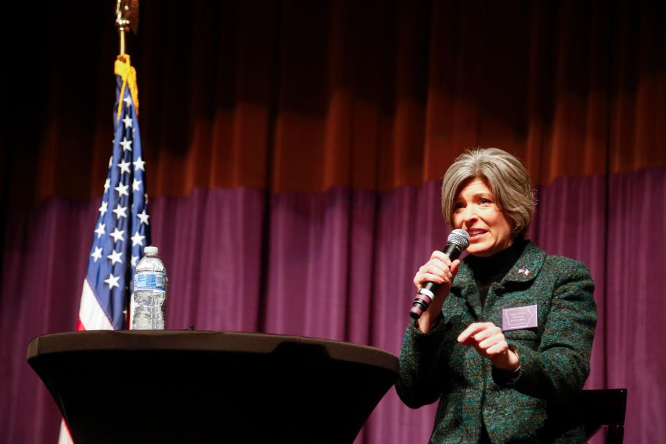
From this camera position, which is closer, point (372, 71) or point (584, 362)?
point (584, 362)

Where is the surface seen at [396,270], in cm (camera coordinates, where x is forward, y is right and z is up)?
(734, 29, -22)

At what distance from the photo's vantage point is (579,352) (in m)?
3.65

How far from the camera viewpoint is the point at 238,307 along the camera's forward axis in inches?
305

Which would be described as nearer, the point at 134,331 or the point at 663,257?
the point at 134,331

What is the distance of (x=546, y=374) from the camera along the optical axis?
3424mm

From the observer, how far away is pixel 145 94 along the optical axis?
8.63m

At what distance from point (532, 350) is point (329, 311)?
386 cm

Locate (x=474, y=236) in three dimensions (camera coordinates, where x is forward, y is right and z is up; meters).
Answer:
(4.25, 0.37, -0.04)

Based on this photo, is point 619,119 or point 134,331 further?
point 619,119

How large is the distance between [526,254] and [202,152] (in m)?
4.32

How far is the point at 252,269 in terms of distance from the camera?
7758 mm

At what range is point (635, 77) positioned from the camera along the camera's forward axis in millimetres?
6562

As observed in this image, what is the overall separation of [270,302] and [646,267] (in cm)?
220

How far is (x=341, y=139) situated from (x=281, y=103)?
543mm

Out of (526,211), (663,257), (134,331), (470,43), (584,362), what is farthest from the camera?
(470,43)

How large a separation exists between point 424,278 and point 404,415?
11.6ft

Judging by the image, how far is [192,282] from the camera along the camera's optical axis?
8016 millimetres

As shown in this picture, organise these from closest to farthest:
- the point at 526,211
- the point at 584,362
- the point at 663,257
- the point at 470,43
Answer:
the point at 584,362, the point at 526,211, the point at 663,257, the point at 470,43

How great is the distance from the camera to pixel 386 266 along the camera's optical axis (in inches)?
292

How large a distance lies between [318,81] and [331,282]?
47.3 inches

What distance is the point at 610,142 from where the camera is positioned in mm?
6641

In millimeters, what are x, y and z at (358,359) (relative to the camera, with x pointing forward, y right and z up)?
(2602, 41, -221)
